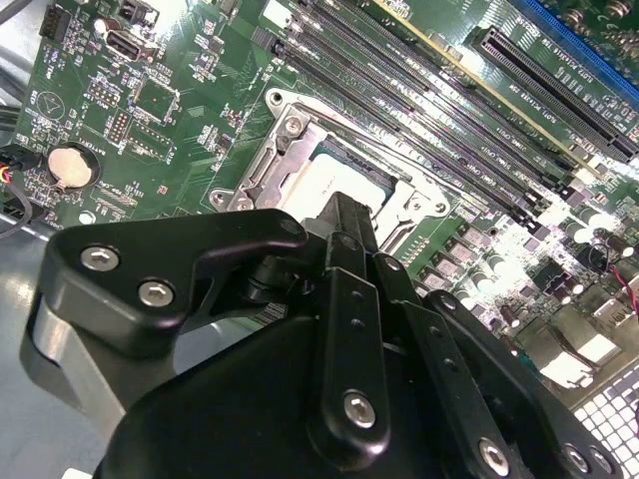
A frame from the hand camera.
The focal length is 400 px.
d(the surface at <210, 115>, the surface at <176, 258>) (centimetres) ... 11.9
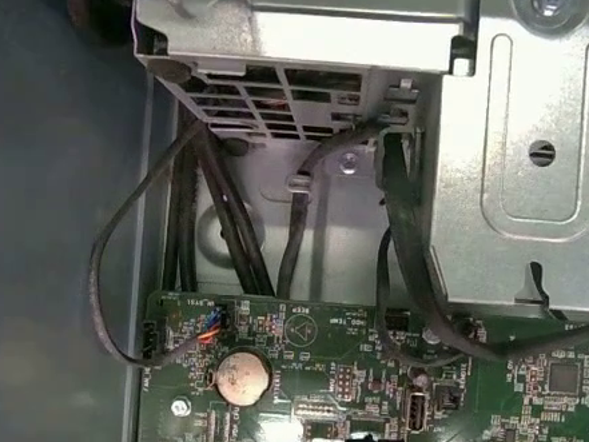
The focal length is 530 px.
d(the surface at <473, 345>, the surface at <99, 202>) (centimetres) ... 12.5
